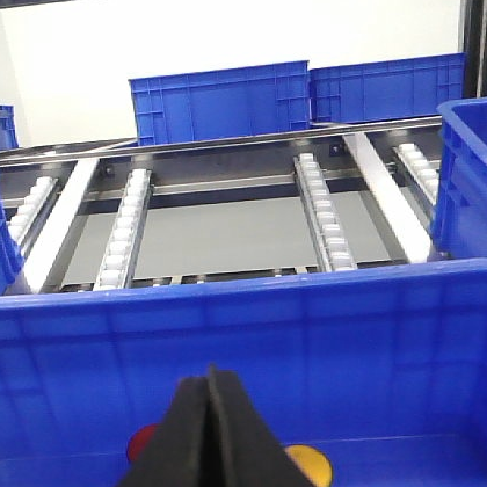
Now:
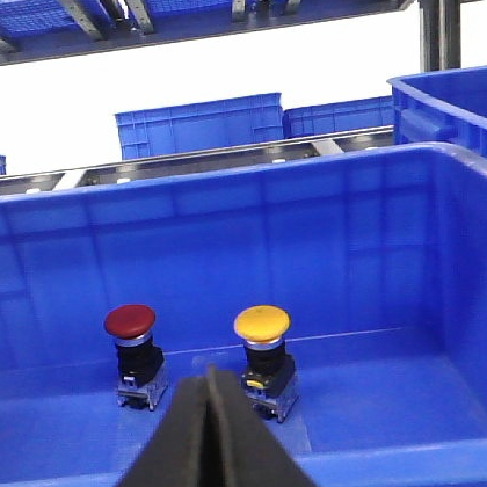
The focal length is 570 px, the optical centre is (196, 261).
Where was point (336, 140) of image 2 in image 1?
[369, 134]
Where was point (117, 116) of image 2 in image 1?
[132, 82]
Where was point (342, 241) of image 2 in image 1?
[389, 355]
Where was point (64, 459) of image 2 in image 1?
out of view
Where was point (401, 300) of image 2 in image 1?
[447, 410]
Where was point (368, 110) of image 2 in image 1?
[399, 73]
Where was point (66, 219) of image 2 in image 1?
[86, 325]
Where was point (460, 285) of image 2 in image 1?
out of view
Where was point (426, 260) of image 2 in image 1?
[479, 377]
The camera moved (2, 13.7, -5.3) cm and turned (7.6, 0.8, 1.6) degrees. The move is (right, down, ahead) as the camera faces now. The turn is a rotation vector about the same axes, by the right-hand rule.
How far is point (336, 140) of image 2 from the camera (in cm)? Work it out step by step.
In image 1: (369, 134)
Lens distortion: small
Corrected for the turn = (369, 134) rotated by (-7.6, -0.8, -1.6) degrees = (354, 207)
Disparity in y = 207 - 140 = 67 px
Pixels from centre = 207 - 261 = -54 px
Depth = (focal length * move down - pixels from centre * move ahead) / disparity = (570 * 13.7 - (-54) * (-5.3)) / 67 = (7809 - 286.2) / 67 = 7522.8 / 67 = 112.3 cm
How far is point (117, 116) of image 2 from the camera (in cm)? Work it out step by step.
In image 1: (132, 82)
Lens distortion: small
Corrected for the turn = (132, 82) rotated by (-7.6, -0.8, -1.6) degrees = (122, 164)
Disparity in y = 164 - 116 = 48 px
Pixels from centre = 164 - 261 = -97 px
Depth = (focal length * move down - pixels from centre * move ahead) / disparity = (570 * 13.7 - (-97) * (-5.3)) / 48 = (7809 - 514.1) / 48 = 7294.9 / 48 = 152.0 cm
